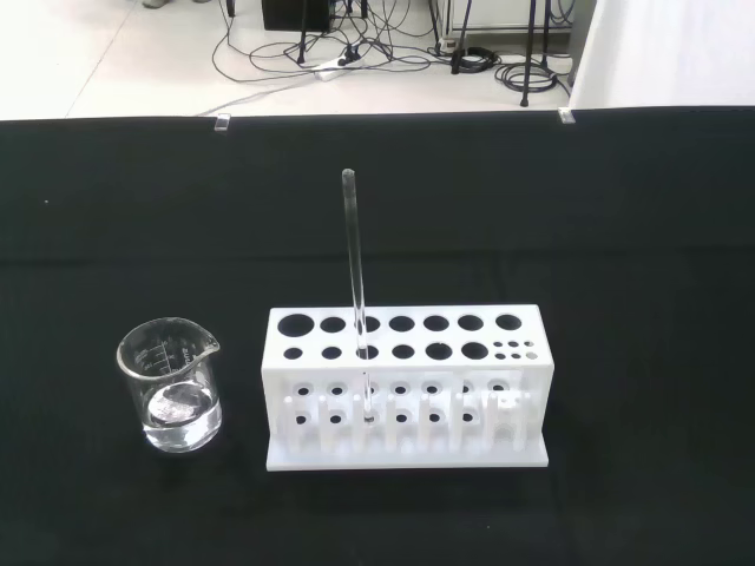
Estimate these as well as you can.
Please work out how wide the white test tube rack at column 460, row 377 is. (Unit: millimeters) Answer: roughly 131 millimeters
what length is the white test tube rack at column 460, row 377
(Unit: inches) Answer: roughly 8.9 inches
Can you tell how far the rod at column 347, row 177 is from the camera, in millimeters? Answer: roughly 475 millimeters
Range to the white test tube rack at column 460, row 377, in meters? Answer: roughly 0.564 meters
